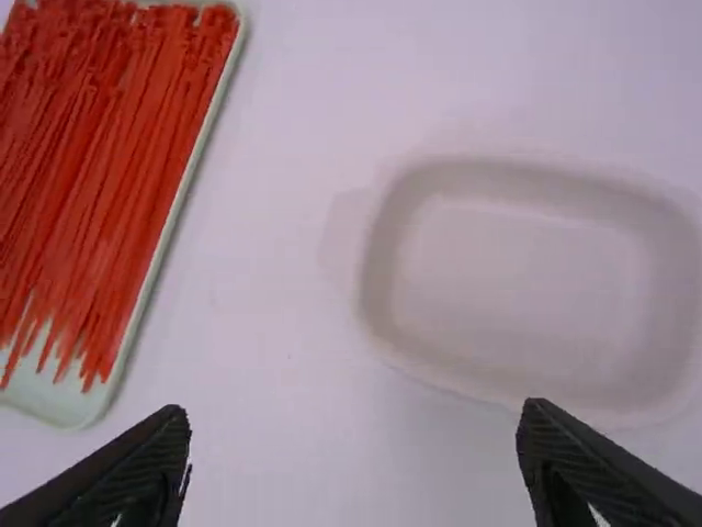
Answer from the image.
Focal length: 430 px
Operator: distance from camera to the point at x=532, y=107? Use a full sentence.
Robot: Measured from the camera, the point at x=532, y=107 is 30.6 cm away.
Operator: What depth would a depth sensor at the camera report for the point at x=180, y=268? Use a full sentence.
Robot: The point at x=180, y=268 sits 33.2 cm from the camera.
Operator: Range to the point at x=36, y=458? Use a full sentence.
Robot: Along the camera's viewing axis, the point at x=36, y=458 is 31.9 cm out.
